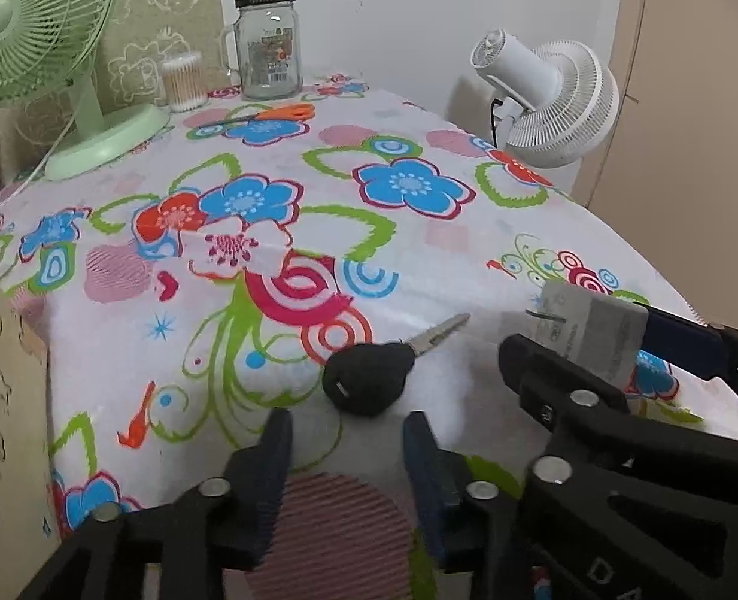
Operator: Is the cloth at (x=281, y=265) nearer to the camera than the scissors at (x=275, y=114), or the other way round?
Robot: The cloth.
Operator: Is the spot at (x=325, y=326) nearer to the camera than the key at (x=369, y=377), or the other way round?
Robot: The key at (x=369, y=377).
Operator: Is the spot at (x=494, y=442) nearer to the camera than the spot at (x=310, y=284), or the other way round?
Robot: The spot at (x=494, y=442).
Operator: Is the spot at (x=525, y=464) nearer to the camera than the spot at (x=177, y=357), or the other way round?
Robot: The spot at (x=525, y=464).
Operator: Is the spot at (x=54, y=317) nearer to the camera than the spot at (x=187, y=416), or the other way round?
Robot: The spot at (x=187, y=416).
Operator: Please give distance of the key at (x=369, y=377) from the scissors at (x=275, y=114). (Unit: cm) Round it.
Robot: 33 centimeters.
